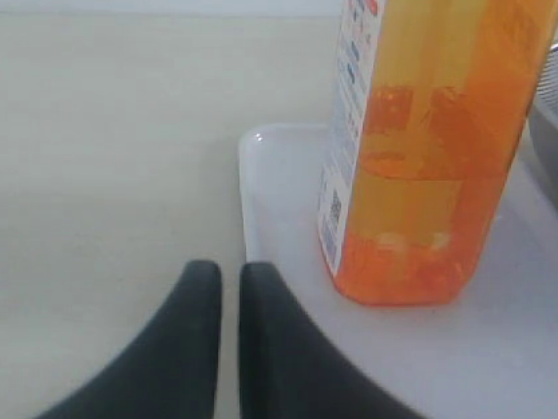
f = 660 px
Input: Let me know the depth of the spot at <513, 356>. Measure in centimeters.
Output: 34.8 cm
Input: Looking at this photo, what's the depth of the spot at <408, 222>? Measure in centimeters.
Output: 32.4 cm
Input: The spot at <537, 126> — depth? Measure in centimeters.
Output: 40.9 cm
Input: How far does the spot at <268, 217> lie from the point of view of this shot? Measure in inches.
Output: 16.4 in
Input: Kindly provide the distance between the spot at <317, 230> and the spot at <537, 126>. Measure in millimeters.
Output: 147 mm
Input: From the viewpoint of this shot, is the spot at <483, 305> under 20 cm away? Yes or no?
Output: No
